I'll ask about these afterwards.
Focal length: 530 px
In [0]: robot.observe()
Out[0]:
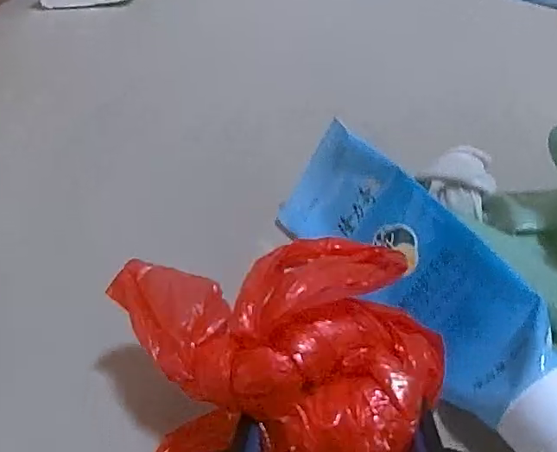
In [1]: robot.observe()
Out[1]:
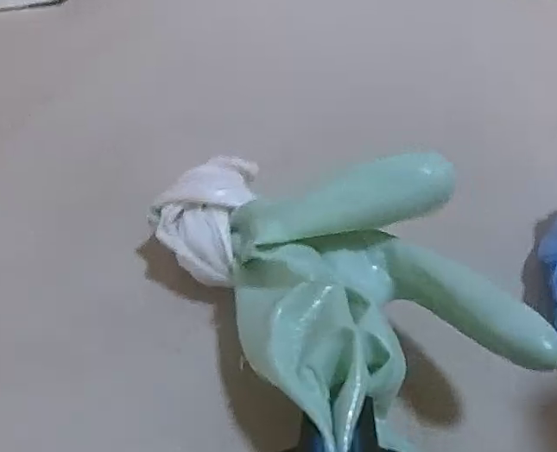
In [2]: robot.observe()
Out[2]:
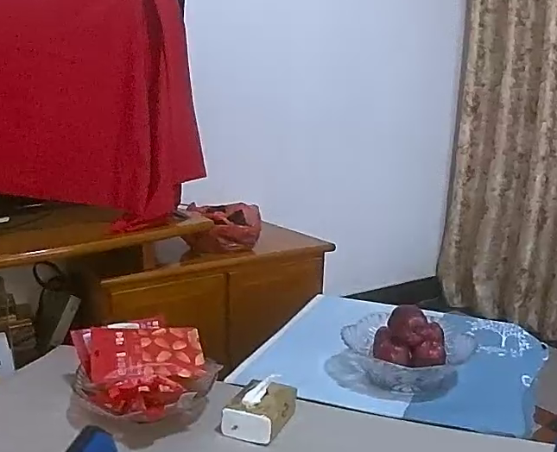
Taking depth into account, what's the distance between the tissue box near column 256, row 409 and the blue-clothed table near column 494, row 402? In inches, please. 18
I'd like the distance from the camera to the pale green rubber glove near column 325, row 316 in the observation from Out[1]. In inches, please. 5
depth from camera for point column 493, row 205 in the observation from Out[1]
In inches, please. 8
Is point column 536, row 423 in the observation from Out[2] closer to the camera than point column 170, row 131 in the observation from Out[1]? nope
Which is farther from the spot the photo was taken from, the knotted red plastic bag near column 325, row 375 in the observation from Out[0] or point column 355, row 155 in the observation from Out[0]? point column 355, row 155 in the observation from Out[0]
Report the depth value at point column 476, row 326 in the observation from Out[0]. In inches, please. 6
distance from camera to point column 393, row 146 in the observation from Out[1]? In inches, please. 9
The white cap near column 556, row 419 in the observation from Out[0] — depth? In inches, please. 5
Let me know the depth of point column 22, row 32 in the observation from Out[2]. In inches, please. 50
